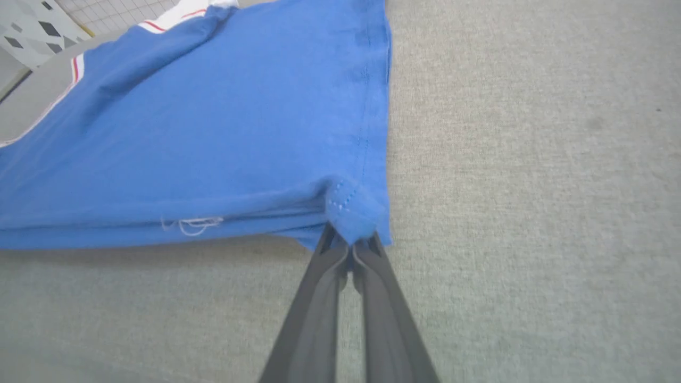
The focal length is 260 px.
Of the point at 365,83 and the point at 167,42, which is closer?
the point at 365,83

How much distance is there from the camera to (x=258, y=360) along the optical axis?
14.3 cm

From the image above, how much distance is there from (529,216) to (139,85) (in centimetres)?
34.8

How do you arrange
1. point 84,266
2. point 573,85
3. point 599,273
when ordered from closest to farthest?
point 599,273 → point 573,85 → point 84,266

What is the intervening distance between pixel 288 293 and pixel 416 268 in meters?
0.07

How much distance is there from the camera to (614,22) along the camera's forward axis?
7.49 inches

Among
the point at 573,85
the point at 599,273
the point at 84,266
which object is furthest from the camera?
the point at 84,266

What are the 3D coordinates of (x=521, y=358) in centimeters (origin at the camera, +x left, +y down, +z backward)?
(-8.5, 7.9, -11.9)

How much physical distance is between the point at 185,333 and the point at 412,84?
23.0 cm

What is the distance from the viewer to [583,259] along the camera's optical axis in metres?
0.13

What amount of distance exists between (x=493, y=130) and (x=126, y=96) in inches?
12.83

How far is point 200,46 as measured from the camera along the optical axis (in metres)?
0.27

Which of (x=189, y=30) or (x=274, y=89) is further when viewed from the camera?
(x=189, y=30)

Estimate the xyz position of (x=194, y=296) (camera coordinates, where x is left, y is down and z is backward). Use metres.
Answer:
(0.094, 0.069, -0.169)

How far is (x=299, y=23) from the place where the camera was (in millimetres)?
238

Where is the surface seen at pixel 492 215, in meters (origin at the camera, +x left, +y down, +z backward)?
(-0.086, 0.014, -0.147)

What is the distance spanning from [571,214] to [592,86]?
3.81 inches

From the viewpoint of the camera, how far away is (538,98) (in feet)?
0.56

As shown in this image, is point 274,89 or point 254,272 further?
point 274,89

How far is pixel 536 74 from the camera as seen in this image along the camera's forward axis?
0.587 feet

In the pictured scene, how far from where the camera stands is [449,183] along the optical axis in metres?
0.16

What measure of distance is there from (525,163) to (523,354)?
0.10 meters

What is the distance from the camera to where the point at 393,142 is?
177 millimetres
